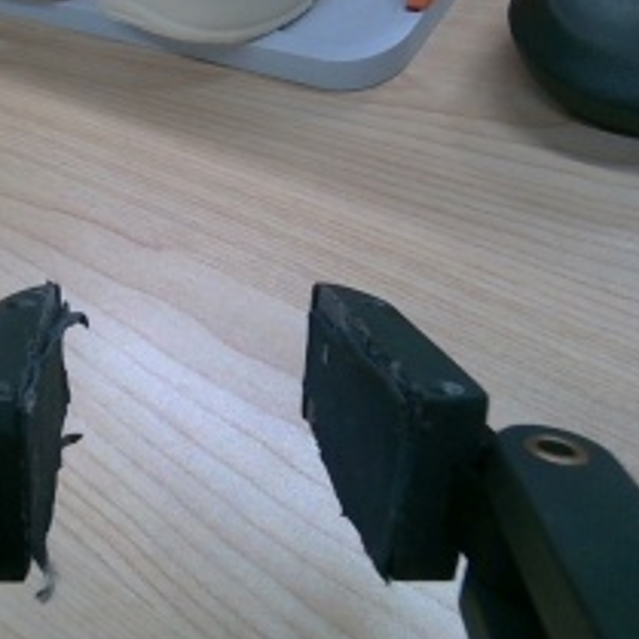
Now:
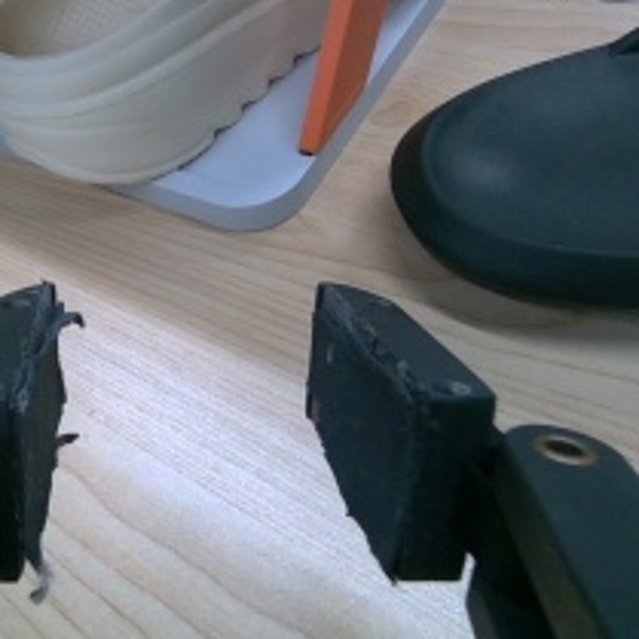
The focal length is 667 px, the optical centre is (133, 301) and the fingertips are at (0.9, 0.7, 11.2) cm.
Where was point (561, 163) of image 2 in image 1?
out of view
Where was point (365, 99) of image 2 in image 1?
out of view
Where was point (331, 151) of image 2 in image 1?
[438, 8]
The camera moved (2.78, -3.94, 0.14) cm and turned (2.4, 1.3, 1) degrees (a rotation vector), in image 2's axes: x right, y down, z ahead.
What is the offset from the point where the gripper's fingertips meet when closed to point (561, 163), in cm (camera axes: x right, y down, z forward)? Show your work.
Same point in image 1: out of view, so can't triangulate
Depth ≈ 17.8 cm
Right of the camera = (x − centre x) × depth ÷ focal length = (561 − 133) × 17.8 ÷ 667 = 11.4 cm
Down from the camera = (y − centre y) × depth ÷ focal length = (163 − 301) × 17.8 ÷ 667 = -3.7 cm
Offset = (right, down, depth) − fingertips = (11.4, -3.7, 17.8) − (0.9, 0.7, 11.2) = (10.5, -4.4, 6.6) cm
Between the fingers? no
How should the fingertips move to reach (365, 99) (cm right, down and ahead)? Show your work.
Same point in image 1: out of view, so can't triangulate
Depth ≈ 23.9 cm
Right of the camera = (x − centre x) × depth ÷ focal length = (365 − 133) × 23.9 ÷ 667 = 8.3 cm
Down from the camera = (y − centre y) × depth ÷ focal length = (99 − 301) × 23.9 ÷ 667 = -7.2 cm
Offset = (right, down, depth) − fingertips = (8.3, -7.2, 23.9) − (0.9, 0.7, 11.2) = (7.4, -7.9, 12.7) cm
Between the fingers? no
